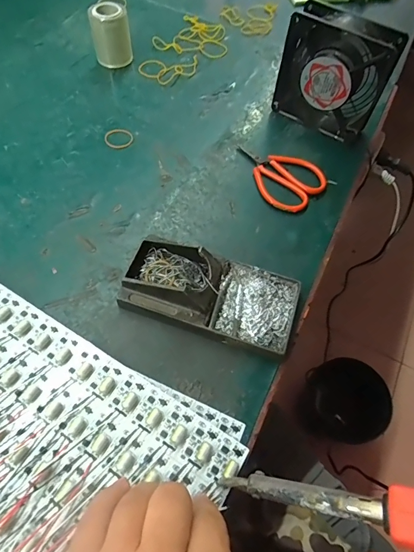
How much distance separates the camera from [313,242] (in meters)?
0.390

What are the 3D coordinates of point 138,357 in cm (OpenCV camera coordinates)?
(-6.0, 7.2, 31.9)

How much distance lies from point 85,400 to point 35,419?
0.125ft

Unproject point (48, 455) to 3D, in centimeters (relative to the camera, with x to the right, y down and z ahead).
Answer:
(-11.5, 12.9, 26.1)

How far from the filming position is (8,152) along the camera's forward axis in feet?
1.423

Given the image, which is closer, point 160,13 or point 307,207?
point 307,207

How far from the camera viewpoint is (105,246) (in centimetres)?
37.5

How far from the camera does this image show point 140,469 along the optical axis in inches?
10.23

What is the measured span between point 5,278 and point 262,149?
328 mm

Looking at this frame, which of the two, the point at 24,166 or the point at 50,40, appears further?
the point at 50,40

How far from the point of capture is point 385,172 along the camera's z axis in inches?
20.65

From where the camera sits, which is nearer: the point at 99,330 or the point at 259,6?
the point at 99,330

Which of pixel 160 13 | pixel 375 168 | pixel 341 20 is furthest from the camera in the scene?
pixel 160 13

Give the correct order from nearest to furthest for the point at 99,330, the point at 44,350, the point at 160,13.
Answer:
the point at 44,350 → the point at 99,330 → the point at 160,13

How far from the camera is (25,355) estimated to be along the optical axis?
29.6cm

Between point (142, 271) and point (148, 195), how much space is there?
0.109 m

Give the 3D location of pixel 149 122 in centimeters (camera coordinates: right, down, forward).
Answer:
(-7.5, -20.0, 47.0)

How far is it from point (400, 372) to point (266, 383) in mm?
1018

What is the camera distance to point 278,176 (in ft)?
1.399

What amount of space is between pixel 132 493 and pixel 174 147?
37.4 cm

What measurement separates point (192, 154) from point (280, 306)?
0.225m

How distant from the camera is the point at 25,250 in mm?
368

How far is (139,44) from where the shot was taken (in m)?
0.557
